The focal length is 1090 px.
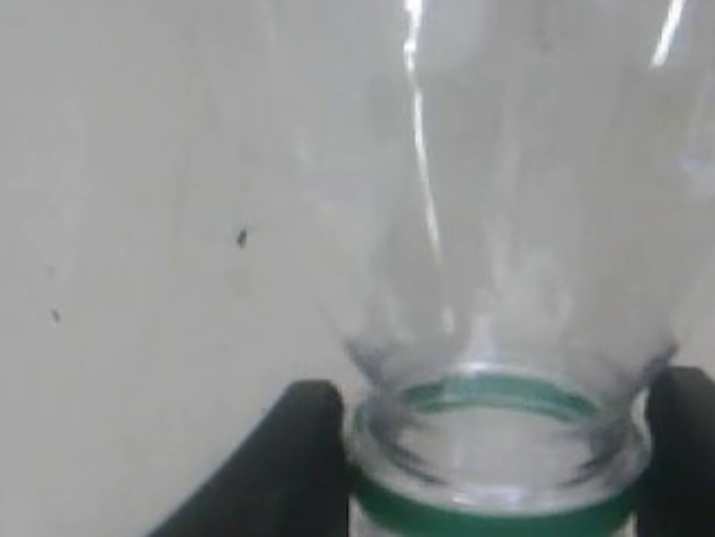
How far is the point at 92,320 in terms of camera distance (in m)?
0.194

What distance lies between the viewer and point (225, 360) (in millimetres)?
190

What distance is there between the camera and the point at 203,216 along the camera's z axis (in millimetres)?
182

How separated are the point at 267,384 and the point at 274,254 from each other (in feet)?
0.078

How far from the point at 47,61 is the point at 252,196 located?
0.123ft

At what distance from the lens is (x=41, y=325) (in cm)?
19.7

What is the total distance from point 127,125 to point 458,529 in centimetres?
9.8

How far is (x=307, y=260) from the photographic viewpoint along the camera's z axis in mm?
182

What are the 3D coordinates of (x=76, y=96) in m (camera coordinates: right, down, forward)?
(-0.044, -0.027, 0.180)

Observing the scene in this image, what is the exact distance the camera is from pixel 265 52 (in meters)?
0.177

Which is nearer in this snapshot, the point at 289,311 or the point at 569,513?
the point at 569,513

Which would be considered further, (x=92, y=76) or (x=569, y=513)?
(x=92, y=76)

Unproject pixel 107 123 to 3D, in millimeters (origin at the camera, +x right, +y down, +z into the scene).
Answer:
(-39, -23, 180)

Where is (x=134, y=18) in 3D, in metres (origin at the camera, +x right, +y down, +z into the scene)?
(-0.034, -0.038, 0.173)

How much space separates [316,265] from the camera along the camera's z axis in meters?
0.181

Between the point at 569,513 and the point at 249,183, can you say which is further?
the point at 249,183

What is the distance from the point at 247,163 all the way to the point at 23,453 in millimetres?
71

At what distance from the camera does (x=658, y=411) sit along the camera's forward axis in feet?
0.380

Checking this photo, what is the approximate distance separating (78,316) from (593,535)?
4.39 inches

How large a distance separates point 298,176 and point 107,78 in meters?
0.033

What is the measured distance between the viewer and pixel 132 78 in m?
0.177
